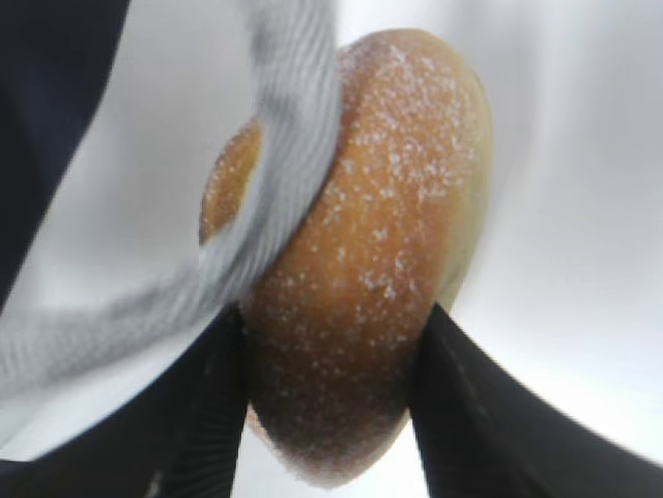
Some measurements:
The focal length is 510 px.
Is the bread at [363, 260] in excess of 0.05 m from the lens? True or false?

true

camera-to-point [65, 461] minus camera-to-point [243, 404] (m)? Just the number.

-0.045

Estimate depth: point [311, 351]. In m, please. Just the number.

0.099

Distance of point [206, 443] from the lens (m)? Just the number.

0.077

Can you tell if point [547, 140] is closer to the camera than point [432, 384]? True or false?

false

